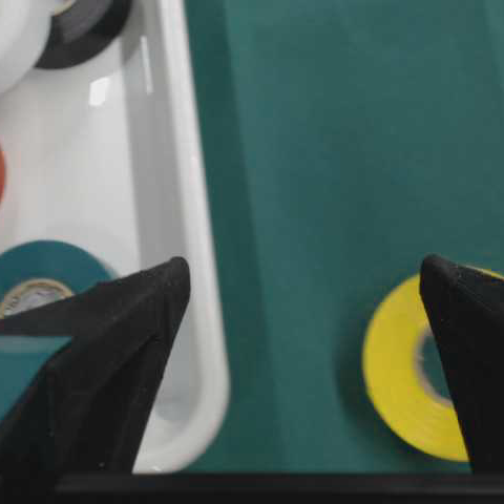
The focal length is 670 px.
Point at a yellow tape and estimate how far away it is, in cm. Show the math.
Location: (395, 366)
Edge pixels: (384, 299), (424, 453)
Apparent size = sqrt((424 - 384)^2 + (453 - 299)^2) = 159 px
True size: about 5.9 cm
Distance = focal length * true size / apparent size = 670 * 5.9 / 159 = 24.9 cm
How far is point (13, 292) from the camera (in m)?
0.283
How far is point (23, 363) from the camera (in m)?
0.082
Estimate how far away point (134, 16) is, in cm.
33.0
